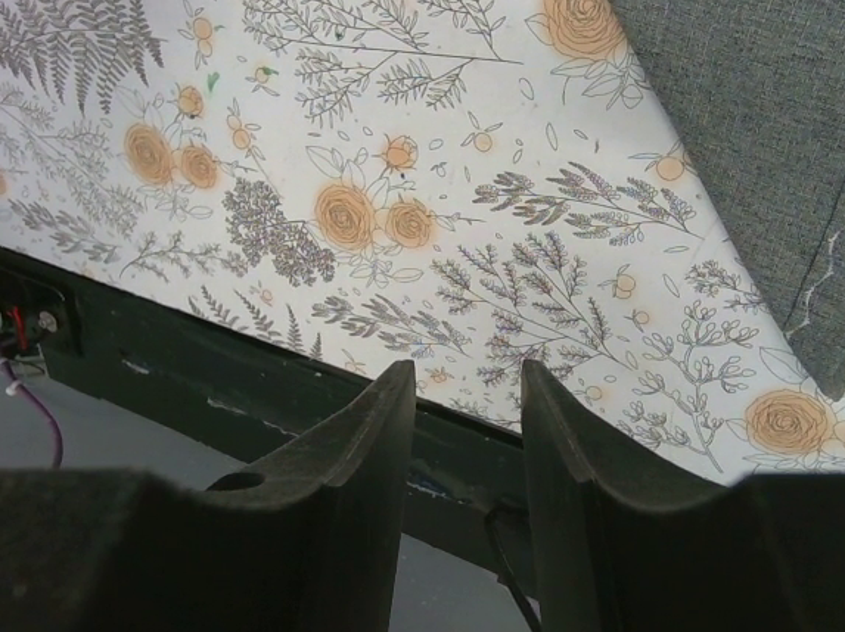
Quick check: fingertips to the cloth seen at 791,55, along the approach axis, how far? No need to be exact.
14 centimetres
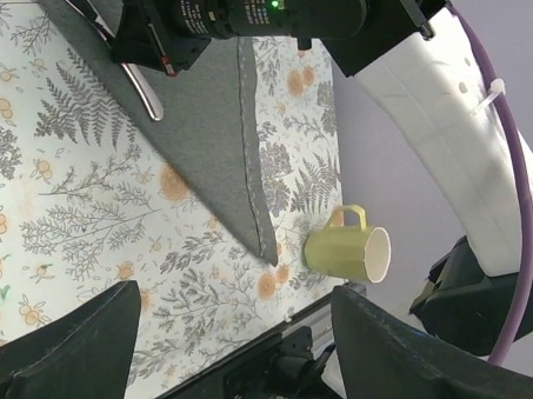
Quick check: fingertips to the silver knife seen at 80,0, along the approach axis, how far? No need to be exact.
36 centimetres
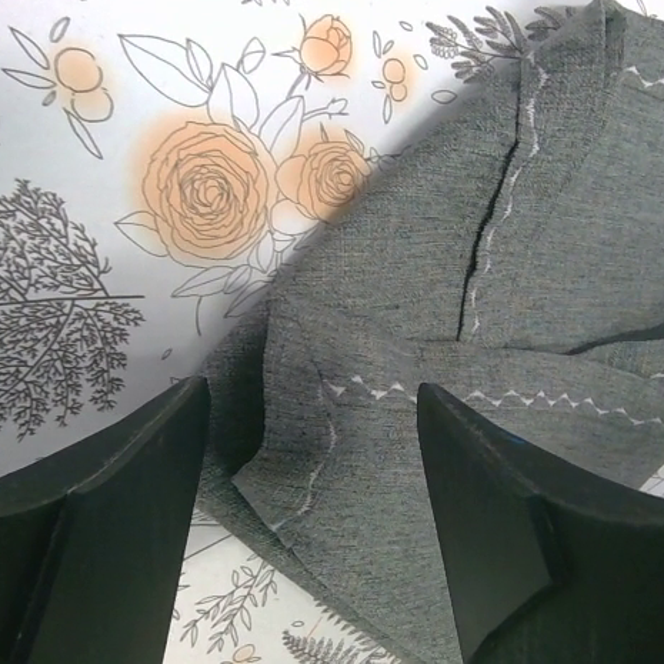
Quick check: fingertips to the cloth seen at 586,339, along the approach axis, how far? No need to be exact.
8 centimetres
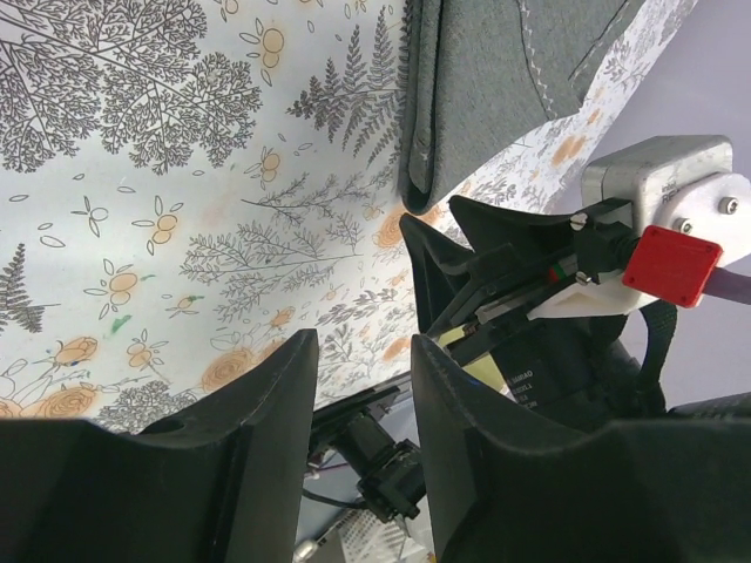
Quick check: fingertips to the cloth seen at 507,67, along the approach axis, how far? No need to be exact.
25 centimetres
